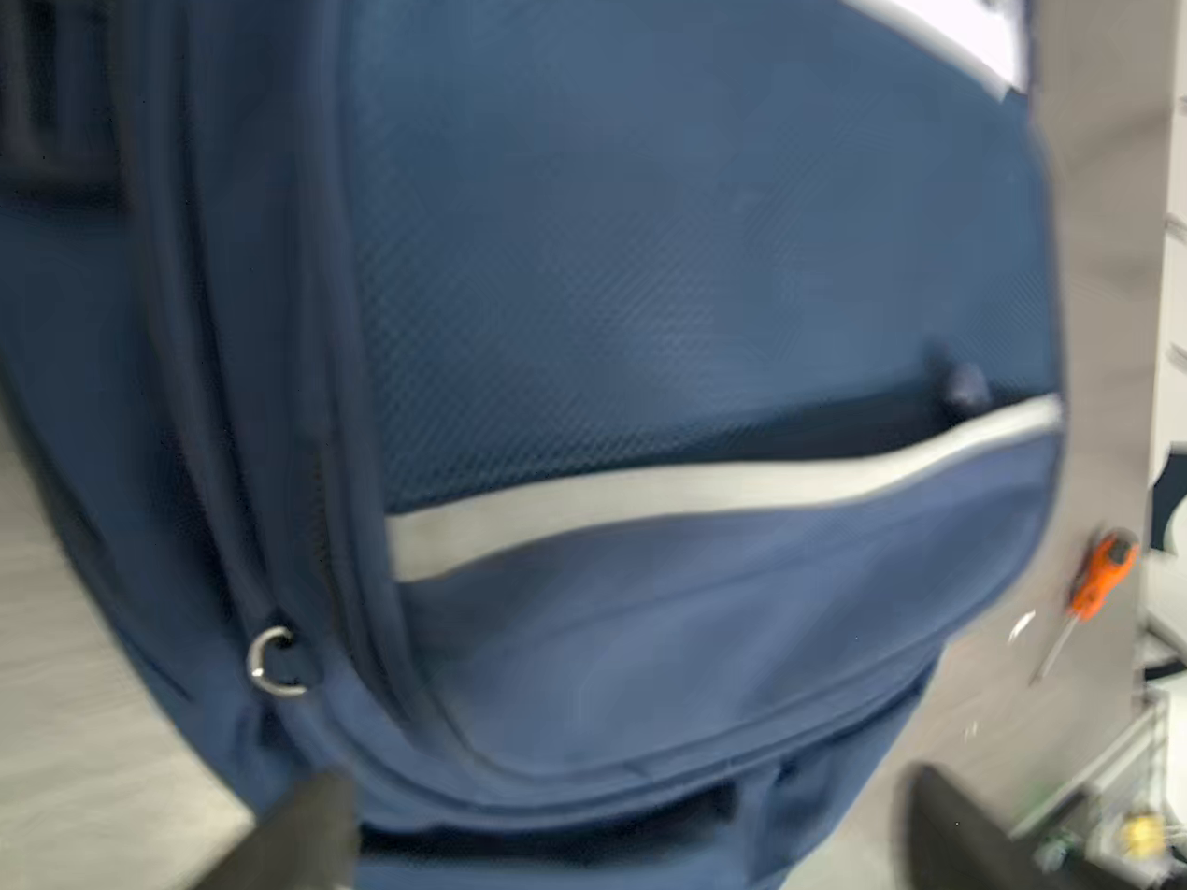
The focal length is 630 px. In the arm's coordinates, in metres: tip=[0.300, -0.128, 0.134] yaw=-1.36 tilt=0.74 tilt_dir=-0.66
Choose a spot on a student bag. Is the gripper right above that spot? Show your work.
Student bag: pixel (666, 252)
Where the gripper would land: (374, 626)
Offset right in the image ≈ 0.029 m
Offset up in the image ≈ 0.088 m
Image right, in the arm's axes = (cos(yaw), sin(yaw)) = (cos(-1.36), sin(-1.36)) = (0.209, -0.978)
Image up, in the arm's axes = (-sin(yaw), cos(yaw)) = (0.978, 0.209)
Move = offset right × image right + offset up × image up = 0.029 × (0.209, -0.978) + 0.088 × (0.978, 0.209) = (0.092, -0.010) m
New position = tip + move = (0.300, -0.128) + (0.092, -0.010) = (0.392, -0.138) m
Length of the move = √(0.092² + (-0.010)²) = 0.093 m
Lined up (within 0.02 m)? 0.093 ≥ 0.02, so no
